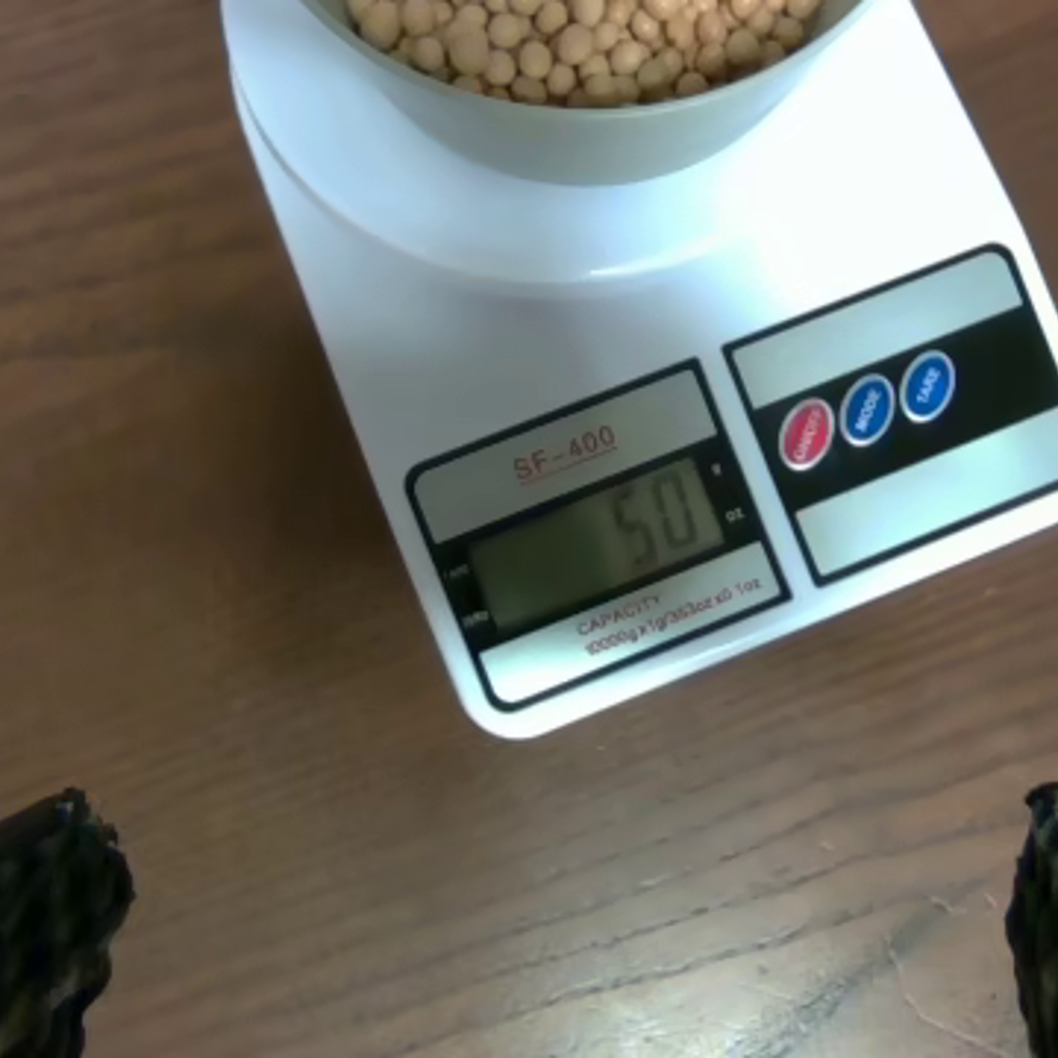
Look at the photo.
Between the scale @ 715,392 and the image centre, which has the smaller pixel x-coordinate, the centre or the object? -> the centre
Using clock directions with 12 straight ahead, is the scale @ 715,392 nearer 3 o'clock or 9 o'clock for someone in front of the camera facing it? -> 9 o'clock
